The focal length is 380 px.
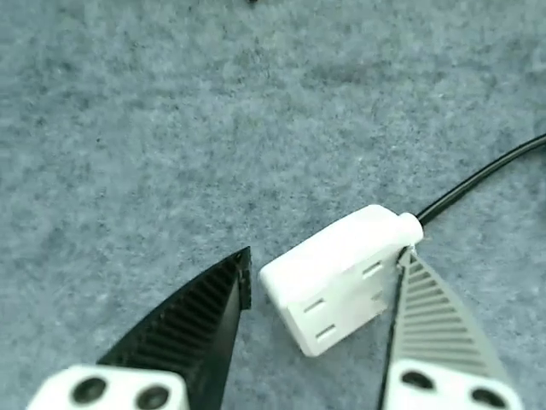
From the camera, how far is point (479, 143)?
138 millimetres

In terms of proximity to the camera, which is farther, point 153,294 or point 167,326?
point 153,294

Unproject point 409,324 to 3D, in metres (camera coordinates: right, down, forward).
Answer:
(0.032, 0.028, 0.092)

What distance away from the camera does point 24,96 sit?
0.465ft

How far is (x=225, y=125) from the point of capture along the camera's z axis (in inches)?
5.51

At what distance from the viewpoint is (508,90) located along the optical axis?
135 millimetres

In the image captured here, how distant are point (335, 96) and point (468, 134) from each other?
0.049 meters

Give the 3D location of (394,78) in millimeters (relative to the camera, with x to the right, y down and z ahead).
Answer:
(43, -45, 136)

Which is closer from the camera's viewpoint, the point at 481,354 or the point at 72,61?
the point at 481,354

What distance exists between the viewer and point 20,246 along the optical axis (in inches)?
5.81

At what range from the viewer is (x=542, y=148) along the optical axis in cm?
13.7

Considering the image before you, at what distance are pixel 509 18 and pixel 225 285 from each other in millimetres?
131

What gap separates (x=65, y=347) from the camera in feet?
0.496

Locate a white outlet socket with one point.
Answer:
(336,278)

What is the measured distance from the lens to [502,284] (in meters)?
0.143

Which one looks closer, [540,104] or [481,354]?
[481,354]

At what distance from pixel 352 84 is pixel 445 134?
3.8 centimetres

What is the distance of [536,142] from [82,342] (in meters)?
0.182
